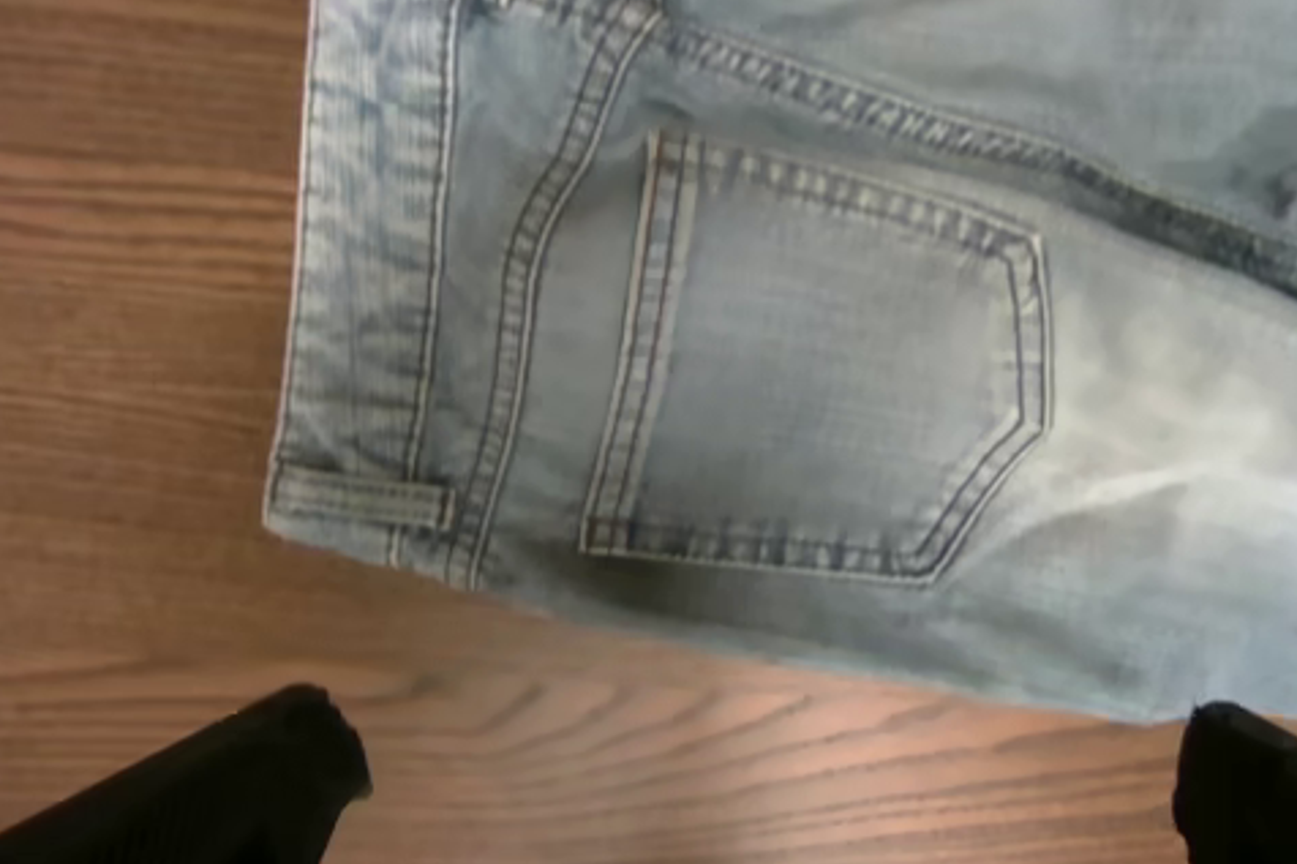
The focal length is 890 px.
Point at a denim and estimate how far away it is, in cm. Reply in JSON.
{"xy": [884, 339], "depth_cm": 26.7}
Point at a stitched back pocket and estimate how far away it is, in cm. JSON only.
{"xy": [829, 404], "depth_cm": 27.2}
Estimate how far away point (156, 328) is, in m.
0.27
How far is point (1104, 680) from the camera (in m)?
0.31
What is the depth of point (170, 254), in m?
0.26
